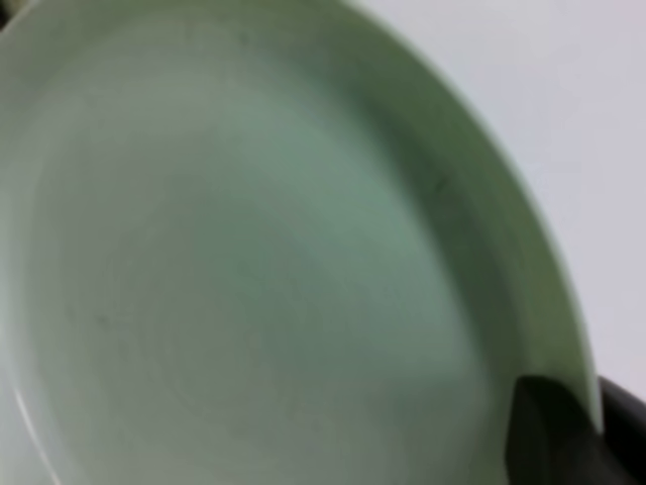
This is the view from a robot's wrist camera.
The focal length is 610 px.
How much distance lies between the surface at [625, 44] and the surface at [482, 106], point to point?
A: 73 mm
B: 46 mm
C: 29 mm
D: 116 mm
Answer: A
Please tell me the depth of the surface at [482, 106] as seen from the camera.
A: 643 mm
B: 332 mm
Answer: B
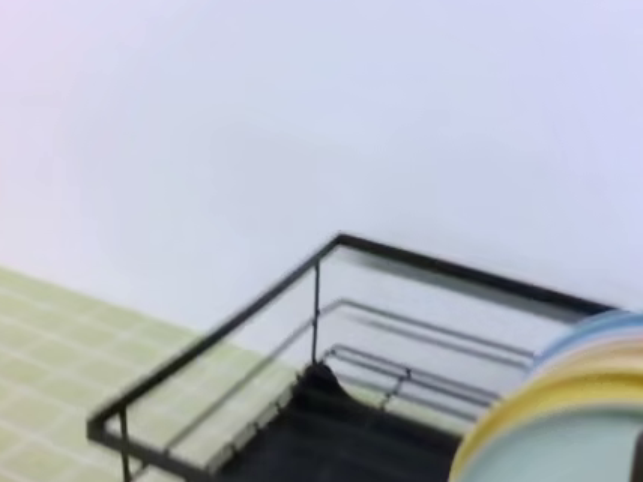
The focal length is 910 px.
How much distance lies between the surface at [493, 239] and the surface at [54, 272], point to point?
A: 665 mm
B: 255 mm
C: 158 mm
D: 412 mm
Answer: D
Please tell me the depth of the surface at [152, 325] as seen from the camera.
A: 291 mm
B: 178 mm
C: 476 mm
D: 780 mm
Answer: D
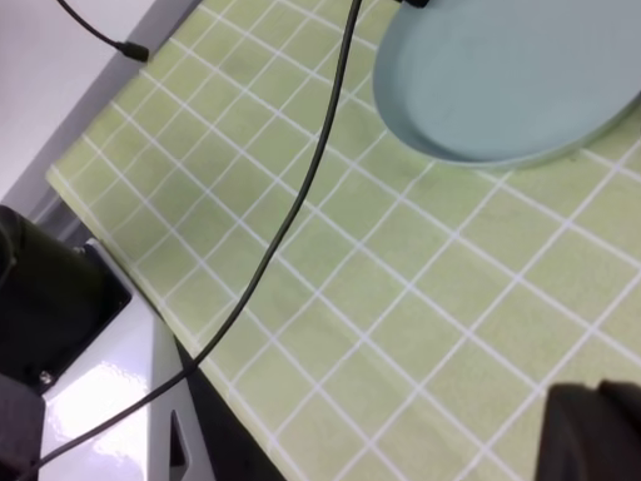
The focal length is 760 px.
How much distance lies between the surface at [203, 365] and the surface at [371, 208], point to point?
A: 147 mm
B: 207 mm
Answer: A
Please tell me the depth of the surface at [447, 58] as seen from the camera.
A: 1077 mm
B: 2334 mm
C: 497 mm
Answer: C
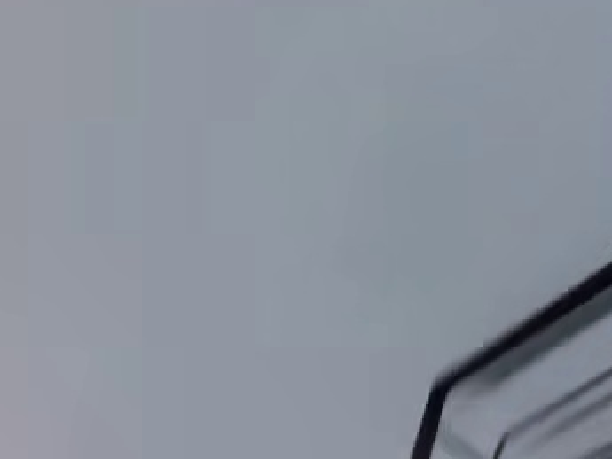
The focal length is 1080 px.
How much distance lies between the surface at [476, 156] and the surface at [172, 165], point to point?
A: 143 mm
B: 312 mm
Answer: A
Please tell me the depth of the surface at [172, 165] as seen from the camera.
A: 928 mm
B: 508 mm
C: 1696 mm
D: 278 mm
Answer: B
